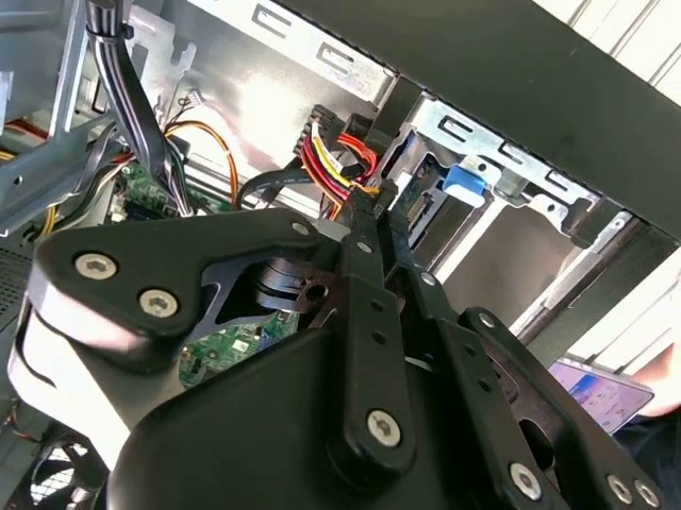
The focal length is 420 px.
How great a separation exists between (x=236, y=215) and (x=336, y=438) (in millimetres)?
60

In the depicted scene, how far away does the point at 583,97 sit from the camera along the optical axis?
0.14 m

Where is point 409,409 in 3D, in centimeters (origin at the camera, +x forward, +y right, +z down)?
(7.0, 1.2, 2.6)

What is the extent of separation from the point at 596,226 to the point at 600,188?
0.02m

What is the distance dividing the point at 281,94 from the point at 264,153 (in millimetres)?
46

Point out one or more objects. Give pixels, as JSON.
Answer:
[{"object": "disk wire", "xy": [333, 162]}]

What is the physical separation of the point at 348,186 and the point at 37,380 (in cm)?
12.4

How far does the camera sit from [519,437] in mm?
74

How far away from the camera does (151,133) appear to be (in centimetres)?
19.1

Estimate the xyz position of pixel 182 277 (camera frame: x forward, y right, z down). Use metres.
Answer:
(0.077, -0.029, 0.005)

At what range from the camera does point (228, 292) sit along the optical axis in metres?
0.10

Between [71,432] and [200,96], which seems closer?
[200,96]

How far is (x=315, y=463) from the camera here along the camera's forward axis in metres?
0.06

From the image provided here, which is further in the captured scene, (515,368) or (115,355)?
(515,368)

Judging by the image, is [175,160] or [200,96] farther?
[200,96]

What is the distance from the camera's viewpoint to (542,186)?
6.15 inches

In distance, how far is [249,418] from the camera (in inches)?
2.49

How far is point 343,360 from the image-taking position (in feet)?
0.25
